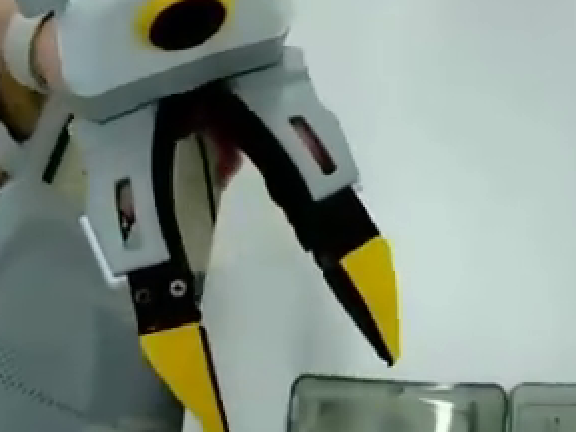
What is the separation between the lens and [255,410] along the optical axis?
24.8 centimetres

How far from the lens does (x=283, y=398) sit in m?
0.248

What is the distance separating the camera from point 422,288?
0.269 m

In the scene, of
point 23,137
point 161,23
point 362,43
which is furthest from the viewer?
point 23,137

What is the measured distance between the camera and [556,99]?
1.108 feet

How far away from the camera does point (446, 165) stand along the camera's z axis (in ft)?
1.036

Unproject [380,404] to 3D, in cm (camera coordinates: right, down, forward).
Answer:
(5.7, 11.3, 23.4)

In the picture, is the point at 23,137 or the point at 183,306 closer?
the point at 183,306

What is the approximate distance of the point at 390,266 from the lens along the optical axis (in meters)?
0.155

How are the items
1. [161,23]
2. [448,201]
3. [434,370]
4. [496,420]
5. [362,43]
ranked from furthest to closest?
[362,43], [448,201], [434,370], [496,420], [161,23]

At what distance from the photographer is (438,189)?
12.04 inches

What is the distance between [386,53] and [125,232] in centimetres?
34.2

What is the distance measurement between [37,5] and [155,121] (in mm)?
63

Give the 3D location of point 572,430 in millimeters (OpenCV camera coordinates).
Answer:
(165, 113, 180)

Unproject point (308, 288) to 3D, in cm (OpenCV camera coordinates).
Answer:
(1.4, 4.9, 28.4)

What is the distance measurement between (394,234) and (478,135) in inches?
4.80

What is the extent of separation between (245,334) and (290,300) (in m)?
0.038

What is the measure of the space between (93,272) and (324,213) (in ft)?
0.550

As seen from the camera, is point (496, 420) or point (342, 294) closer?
point (342, 294)

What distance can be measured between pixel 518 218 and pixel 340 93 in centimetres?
18.8

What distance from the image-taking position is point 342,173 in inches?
6.26

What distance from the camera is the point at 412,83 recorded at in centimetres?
36.8

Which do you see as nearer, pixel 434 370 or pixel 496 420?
pixel 496 420
